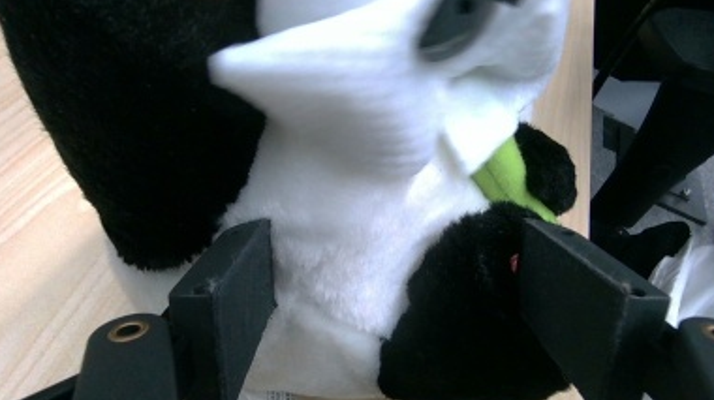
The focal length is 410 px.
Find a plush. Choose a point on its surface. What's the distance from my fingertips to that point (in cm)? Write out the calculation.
Where the fingertips would meet: at (393, 246), depth: about 11.4 cm
Plush: at (237, 109), depth: about 8.7 cm
Forward = object depth - fingertip depth = 8.7 - 11.4 = -2.7 cm
Right of the fingertips: about -3.6 cm
Down from the fingertips: about -3.1 cm
Total distance = sqrt(forward^2 + right^2 + down^2) = sqrt((-2.7)^2 + (-3.6)^2 + (-3.1)^2) = 5.5 cm
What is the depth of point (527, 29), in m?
0.092
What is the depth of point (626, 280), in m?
0.066
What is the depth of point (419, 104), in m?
0.091
